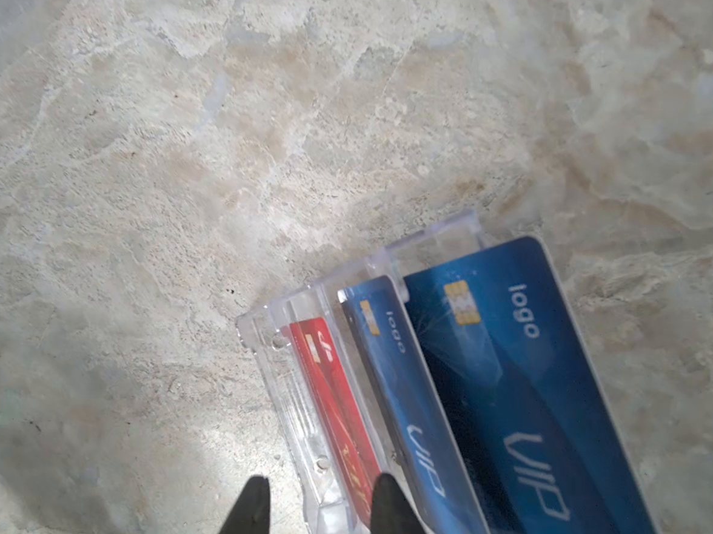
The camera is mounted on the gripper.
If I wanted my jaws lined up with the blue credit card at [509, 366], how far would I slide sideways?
right 49 mm
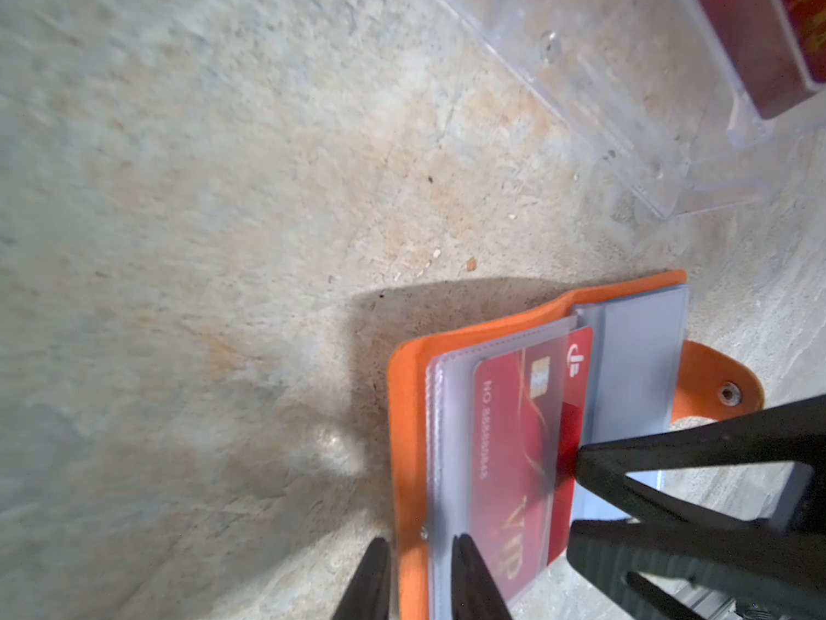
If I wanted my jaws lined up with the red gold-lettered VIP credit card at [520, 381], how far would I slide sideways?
right 32 mm
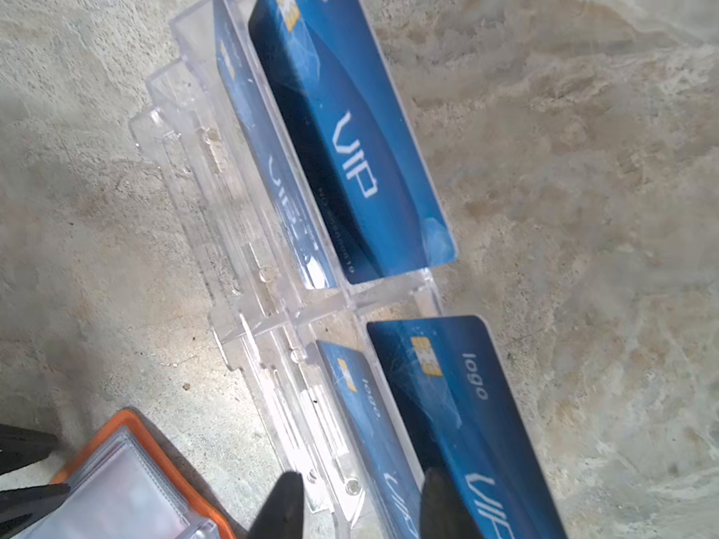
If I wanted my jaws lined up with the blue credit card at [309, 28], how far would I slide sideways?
left 10 mm
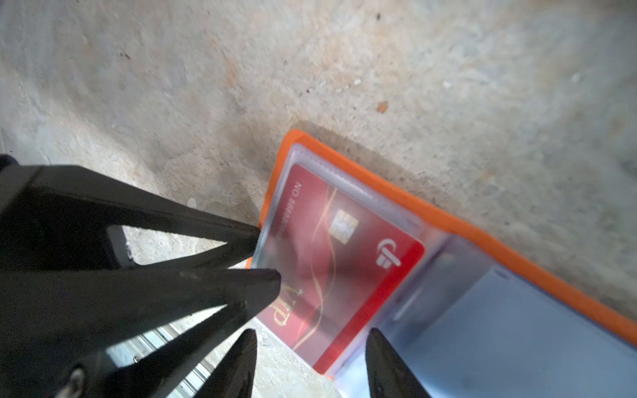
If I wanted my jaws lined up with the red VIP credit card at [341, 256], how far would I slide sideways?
right 15 mm
